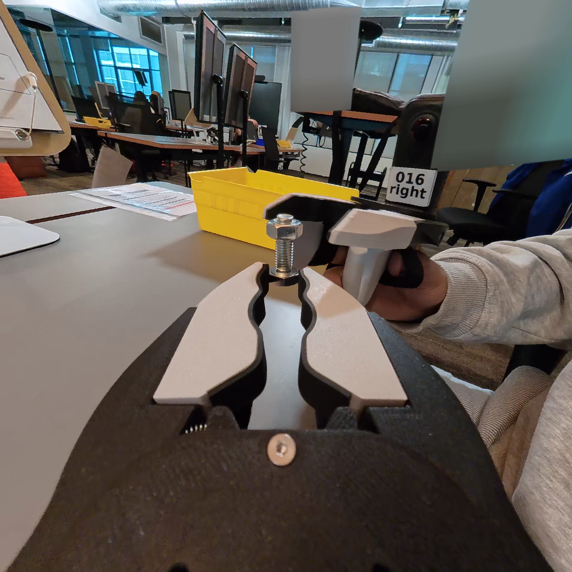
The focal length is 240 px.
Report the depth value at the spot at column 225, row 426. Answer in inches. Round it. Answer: Approximately 2 inches.
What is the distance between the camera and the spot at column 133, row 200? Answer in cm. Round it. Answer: 59 centimetres.
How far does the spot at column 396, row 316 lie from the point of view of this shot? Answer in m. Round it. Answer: Around 0.23 metres.
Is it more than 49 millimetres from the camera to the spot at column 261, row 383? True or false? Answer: true
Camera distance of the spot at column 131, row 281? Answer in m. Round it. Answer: That's 0.30 metres.
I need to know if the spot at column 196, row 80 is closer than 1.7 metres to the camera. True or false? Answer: true
